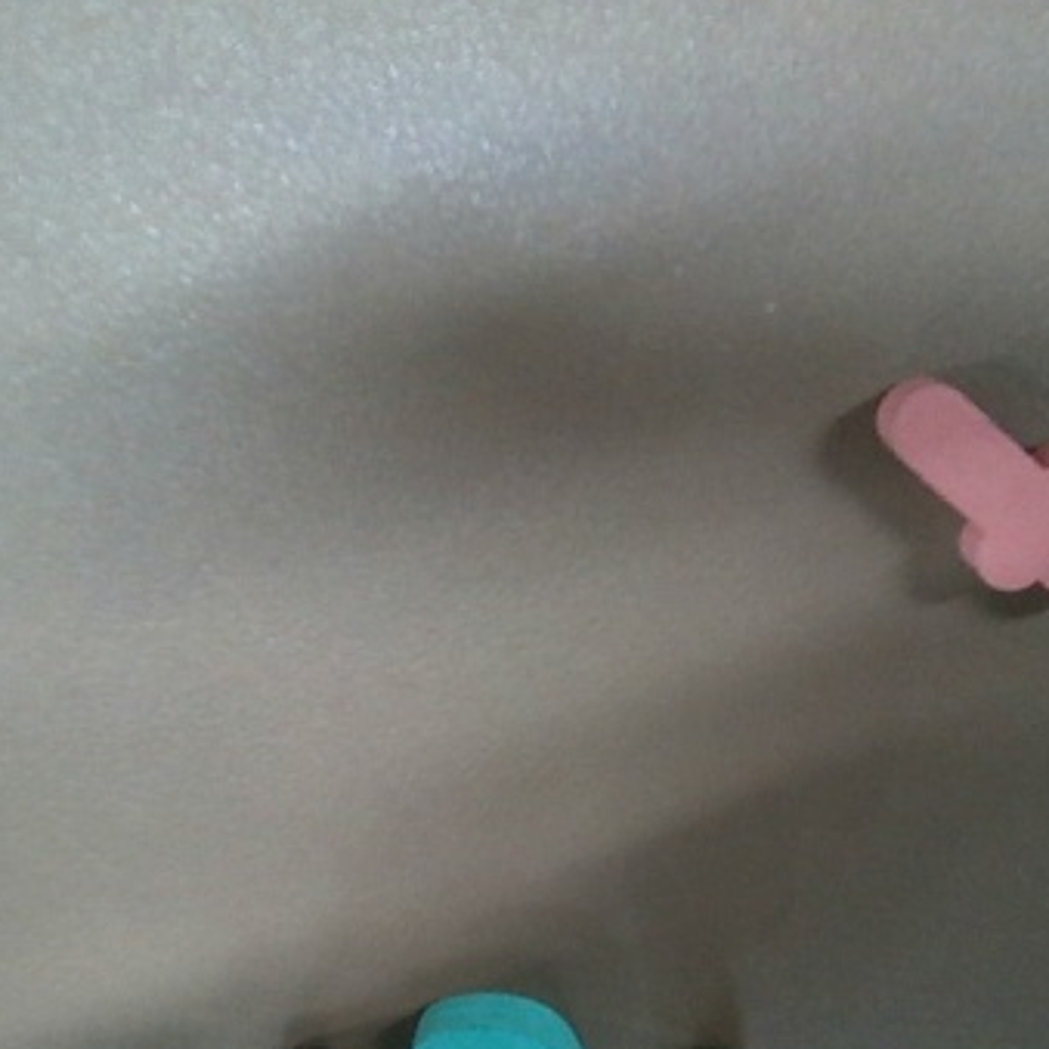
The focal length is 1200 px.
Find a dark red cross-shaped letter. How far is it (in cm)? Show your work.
Pixel: (1035, 493)
Edges: (984, 581), (1038, 450)
Apparent size = √((1038 - 984)² + (581 - 450)²) = 142 px
Actual size ≈ 1.5 cm
Distance from the camera = focal length · actual size / apparent size = 1200 · 1.5 / 142 = 12.7 cm
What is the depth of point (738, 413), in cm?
12.7
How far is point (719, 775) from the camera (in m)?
0.140
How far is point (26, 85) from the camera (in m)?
0.116
